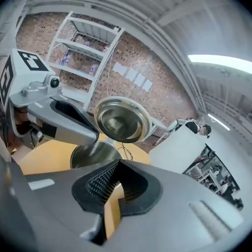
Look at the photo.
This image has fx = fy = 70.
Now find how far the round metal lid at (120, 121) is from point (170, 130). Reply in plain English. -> Straight-line distance, point (170, 130) to the round metal lid at (120, 121): 192.9 cm.
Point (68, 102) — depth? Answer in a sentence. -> The camera's distance to point (68, 102) comes out to 12.4 cm.
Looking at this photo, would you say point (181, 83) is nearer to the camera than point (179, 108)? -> Yes.
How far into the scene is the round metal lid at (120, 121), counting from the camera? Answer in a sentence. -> The camera sees the round metal lid at (120, 121) at a depth of 15.9 cm.
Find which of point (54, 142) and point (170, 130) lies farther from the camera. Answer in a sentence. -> Of the pair point (54, 142) and point (170, 130), the one farther out is point (170, 130).
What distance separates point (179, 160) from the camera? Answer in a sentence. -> The estimated depth of point (179, 160) from the camera is 19.9 cm.
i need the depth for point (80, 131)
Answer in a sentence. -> The z-distance from the camera to point (80, 131) is 9.5 cm.
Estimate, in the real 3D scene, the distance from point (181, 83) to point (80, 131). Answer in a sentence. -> Point (80, 131) lies at a distance from point (181, 83) of about 331.0 cm.
